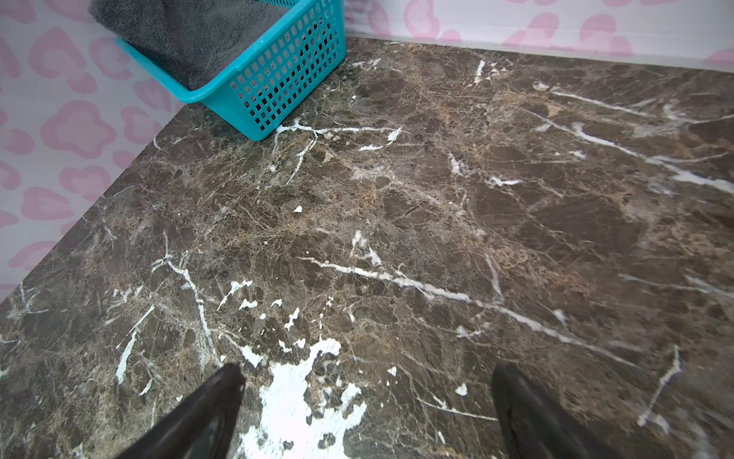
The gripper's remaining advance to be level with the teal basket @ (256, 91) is 28.4 centimeters.
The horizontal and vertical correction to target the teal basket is 12.6 centimeters left and 8.8 centimeters up.
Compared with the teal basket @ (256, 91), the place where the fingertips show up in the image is lower.
